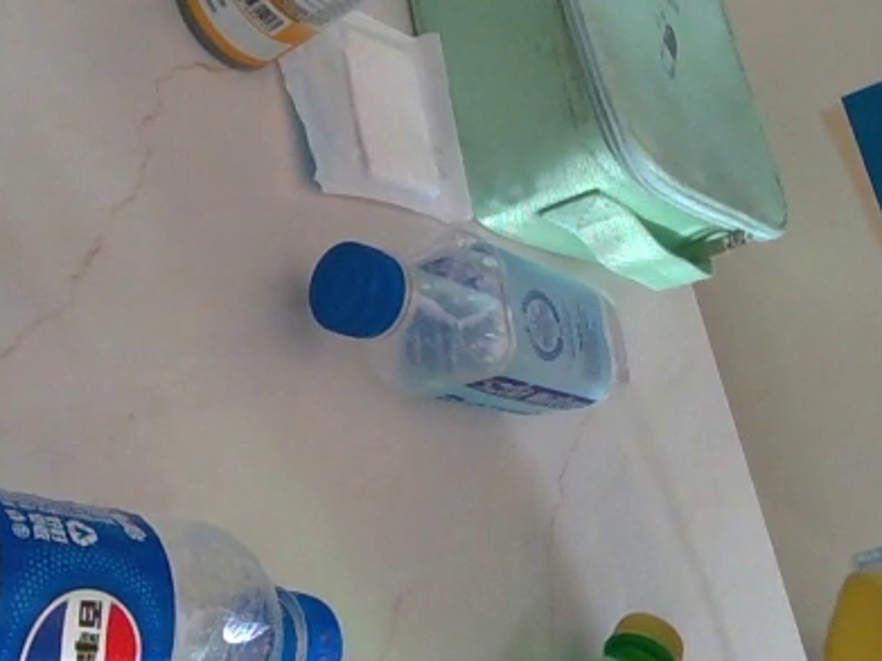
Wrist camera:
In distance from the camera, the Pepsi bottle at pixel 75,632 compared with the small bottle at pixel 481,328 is closer.
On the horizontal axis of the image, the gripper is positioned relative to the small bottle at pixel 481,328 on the left.
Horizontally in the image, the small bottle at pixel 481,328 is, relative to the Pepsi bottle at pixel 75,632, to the right.
